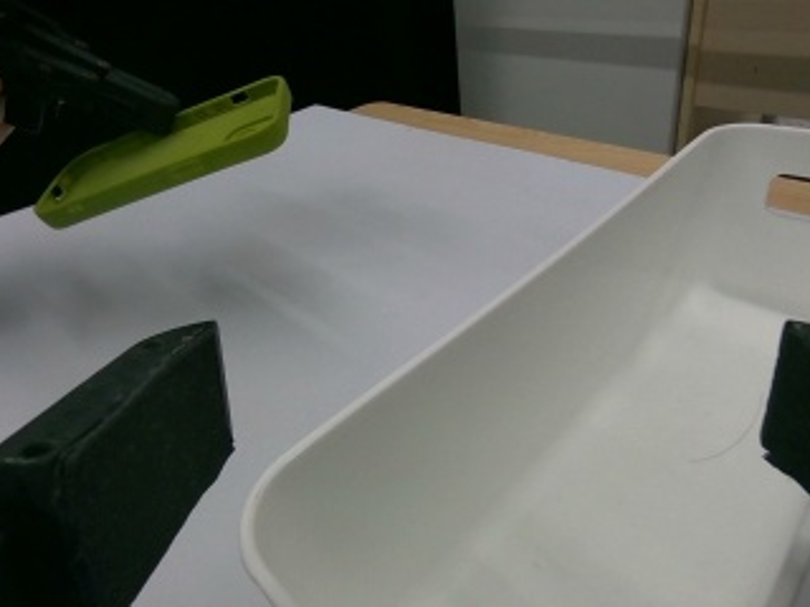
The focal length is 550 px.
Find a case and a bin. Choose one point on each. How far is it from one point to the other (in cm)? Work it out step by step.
Case: at (168, 150), depth ≈ 32.1 cm
Bin: at (697, 355), depth ≈ 26.9 cm
Gap across the image ≈ 30.9 cm
Depth gap = 32.1 − 26.9 = 5.2 cm
Total distance = √(gap across the image² + depth gap²) = √(30.9² + 5.2²) = 31.3 cm
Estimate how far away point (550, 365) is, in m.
0.209
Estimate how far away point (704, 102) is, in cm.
142.5
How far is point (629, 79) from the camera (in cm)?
149.4
